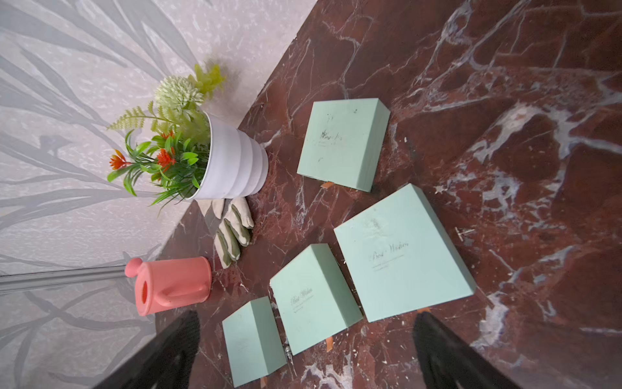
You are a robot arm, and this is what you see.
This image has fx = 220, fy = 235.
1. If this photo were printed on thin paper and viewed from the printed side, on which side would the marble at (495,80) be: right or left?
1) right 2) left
1
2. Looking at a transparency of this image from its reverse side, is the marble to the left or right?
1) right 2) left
2
